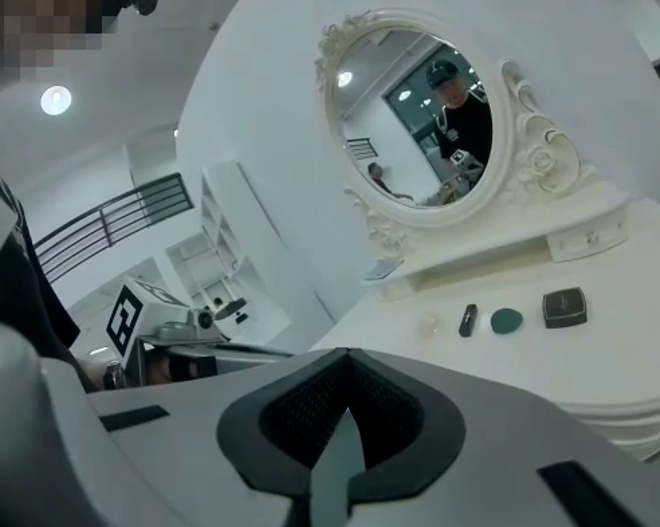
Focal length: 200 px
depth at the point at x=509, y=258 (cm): 40.6
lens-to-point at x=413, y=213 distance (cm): 56.7
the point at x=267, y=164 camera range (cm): 104.5
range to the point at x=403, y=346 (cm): 41.7
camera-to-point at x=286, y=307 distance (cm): 124.8
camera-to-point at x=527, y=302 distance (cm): 26.3
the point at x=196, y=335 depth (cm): 16.9
